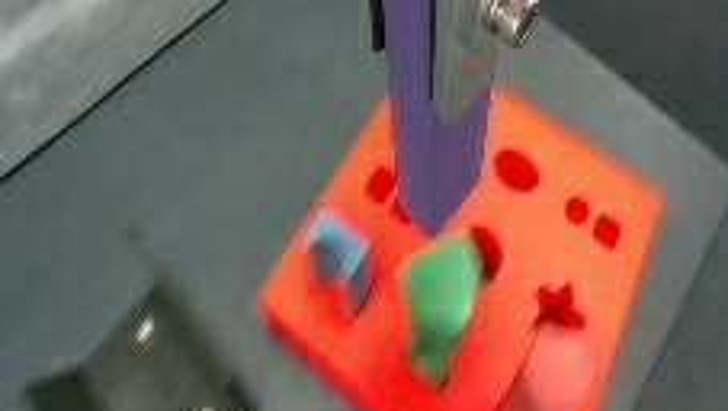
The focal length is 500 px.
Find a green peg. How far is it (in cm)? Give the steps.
Pixel: (437, 303)
Opposite edges: (408, 311), (469, 311)
Apparent span = 469 - 408 = 61 px
Real span ~ 3.1 cm
Distance = focal length * real span / apparent span = 500 * 3.1 / 61 = 25.4 cm
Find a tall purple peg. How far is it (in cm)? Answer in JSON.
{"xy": [428, 94], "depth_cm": 16.4}
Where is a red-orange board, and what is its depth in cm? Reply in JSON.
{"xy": [591, 271], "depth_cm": 37.6}
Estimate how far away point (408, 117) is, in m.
0.18
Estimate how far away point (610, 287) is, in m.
0.37
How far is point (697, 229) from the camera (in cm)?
44.7
